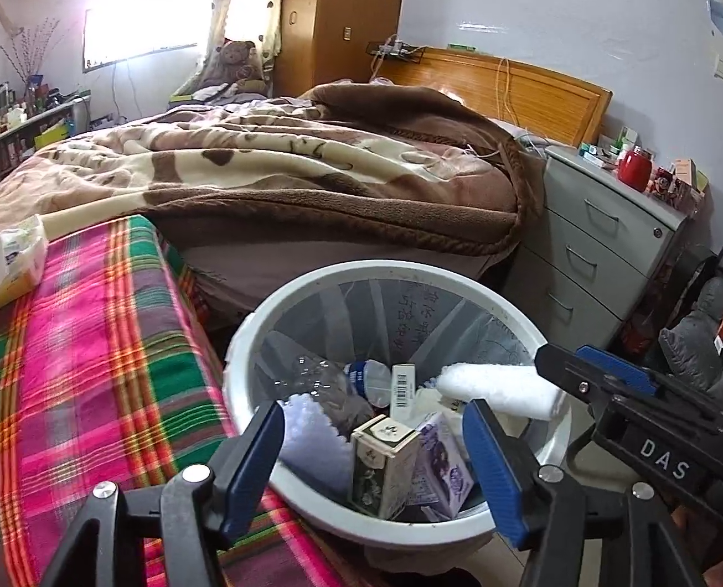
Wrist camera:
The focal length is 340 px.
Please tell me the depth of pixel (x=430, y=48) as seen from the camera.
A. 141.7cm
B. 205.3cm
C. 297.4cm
A.
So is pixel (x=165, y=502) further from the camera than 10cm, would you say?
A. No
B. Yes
A.
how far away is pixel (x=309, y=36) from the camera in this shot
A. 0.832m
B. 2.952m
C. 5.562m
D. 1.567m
D.
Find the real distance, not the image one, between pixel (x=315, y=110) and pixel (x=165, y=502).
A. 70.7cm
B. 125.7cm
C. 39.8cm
B.
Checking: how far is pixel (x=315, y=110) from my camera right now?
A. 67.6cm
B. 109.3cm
B.
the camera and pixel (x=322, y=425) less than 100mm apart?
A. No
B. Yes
A.
